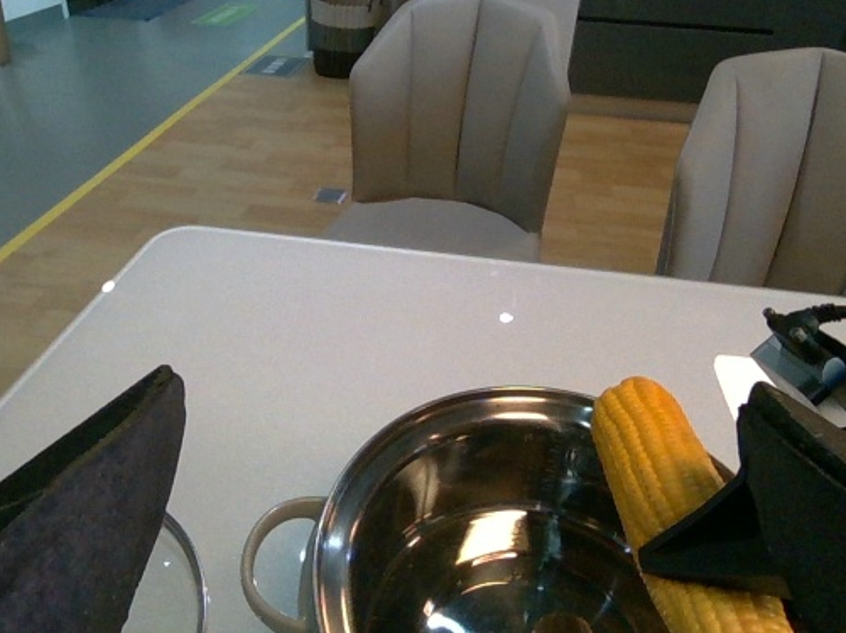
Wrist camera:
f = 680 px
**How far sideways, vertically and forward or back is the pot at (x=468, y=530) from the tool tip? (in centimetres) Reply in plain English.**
The move that takes the tool tip to the pot at (x=468, y=530), in its own frame, is 3.5 cm to the right, 28.6 cm down and 19.7 cm forward.

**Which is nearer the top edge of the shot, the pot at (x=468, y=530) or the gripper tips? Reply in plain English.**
The gripper tips are closer to the top edge than the pot at (x=468, y=530).

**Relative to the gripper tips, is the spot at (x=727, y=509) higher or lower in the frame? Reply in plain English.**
The spot at (x=727, y=509) is lower in the frame.

